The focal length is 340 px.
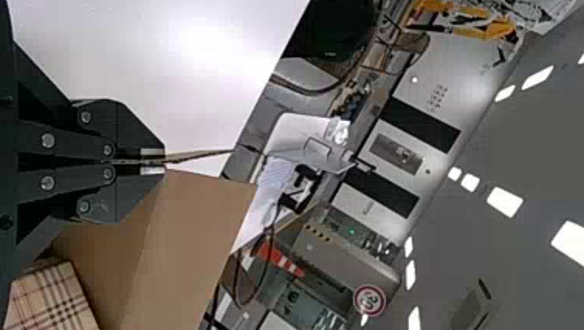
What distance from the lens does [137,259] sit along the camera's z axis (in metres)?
0.220

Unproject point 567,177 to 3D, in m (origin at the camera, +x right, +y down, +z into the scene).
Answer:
(2.956, 0.133, 3.497)

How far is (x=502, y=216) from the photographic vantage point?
4510 mm

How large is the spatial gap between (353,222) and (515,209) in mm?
6633

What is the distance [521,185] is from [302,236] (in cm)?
505.8

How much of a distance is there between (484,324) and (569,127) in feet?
8.791

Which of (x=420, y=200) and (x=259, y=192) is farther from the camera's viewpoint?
(x=420, y=200)

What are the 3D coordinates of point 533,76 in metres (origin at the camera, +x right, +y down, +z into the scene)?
(4.982, -1.826, 6.723)

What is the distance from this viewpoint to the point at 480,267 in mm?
4269

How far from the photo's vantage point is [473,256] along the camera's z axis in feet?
15.304

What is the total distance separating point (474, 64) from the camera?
9.324 metres

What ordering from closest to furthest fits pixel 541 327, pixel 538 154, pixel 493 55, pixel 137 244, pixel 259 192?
pixel 137 244
pixel 259 192
pixel 541 327
pixel 538 154
pixel 493 55

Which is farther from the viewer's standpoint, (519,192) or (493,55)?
(493,55)

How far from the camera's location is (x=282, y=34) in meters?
0.513

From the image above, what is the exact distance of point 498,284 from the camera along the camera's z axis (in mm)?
3618

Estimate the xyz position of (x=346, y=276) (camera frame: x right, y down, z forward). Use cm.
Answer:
(130.6, 268.7, 806.4)

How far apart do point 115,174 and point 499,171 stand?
6.599 metres

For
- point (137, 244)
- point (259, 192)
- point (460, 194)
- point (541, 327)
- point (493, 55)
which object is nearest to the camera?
point (137, 244)

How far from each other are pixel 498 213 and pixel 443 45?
6.567 meters

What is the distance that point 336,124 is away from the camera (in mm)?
1809

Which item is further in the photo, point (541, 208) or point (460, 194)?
point (460, 194)

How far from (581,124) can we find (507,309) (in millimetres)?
2383

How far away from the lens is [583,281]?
8.111 feet
